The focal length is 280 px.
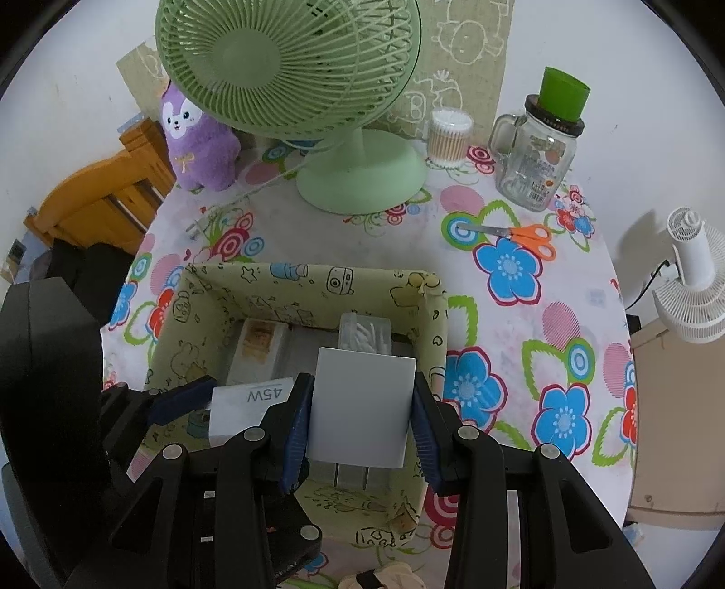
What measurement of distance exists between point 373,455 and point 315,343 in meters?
0.16

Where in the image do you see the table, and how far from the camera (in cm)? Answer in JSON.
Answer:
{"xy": [520, 318], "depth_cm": 24.7}

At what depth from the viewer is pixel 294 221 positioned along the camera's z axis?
32.1 cm

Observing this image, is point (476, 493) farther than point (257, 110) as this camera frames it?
No

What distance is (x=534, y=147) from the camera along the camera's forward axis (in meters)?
0.22

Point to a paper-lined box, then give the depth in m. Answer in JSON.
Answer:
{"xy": [190, 318], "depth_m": 0.192}

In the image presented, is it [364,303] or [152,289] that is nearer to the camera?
[364,303]

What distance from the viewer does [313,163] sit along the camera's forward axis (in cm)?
33.3

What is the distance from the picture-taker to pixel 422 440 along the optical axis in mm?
85

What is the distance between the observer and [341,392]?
4.06 inches

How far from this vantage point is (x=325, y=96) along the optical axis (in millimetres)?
149

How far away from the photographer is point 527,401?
215mm

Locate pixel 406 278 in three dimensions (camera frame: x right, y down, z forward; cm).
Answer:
(2.7, -1.8, 16.3)

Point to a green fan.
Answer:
(289,68)

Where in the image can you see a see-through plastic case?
[365, 334]

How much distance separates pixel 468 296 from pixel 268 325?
0.627 ft

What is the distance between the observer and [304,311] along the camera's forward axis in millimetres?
214

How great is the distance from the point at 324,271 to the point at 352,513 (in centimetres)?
14.9

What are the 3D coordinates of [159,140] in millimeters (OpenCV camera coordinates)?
(-364, -307, 336)

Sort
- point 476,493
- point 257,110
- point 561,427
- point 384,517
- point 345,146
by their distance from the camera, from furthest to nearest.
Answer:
point 345,146
point 561,427
point 257,110
point 384,517
point 476,493

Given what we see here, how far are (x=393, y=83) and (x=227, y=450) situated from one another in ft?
0.74
